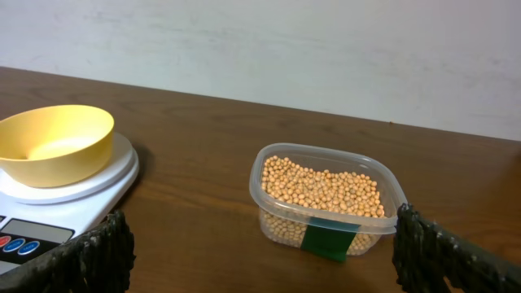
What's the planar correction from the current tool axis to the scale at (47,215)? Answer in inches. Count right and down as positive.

[-8.3, 3.9]

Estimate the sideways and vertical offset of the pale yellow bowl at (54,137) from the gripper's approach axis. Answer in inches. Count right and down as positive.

[-10.0, 2.2]

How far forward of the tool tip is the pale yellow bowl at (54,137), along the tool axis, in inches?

8.9

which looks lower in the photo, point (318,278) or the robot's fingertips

Point (318,278)

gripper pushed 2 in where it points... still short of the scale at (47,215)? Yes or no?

Yes

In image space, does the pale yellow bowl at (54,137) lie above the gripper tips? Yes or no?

Yes

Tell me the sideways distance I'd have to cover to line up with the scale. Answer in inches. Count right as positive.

-8.3

